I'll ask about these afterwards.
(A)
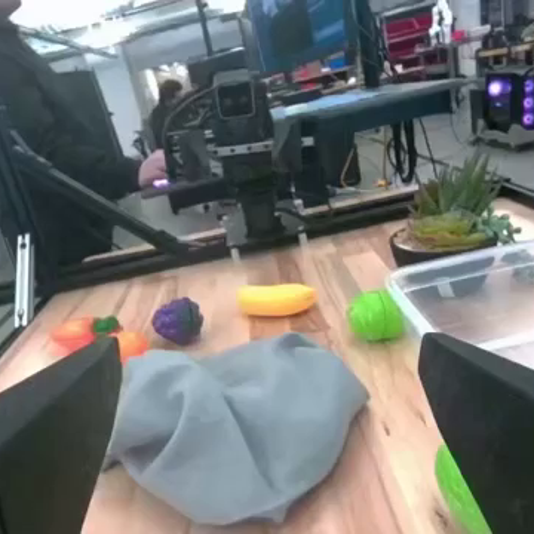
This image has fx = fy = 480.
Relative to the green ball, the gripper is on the left.
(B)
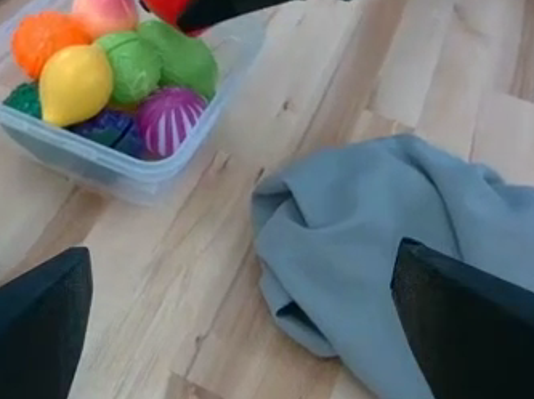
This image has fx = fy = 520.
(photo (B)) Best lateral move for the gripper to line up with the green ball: left.
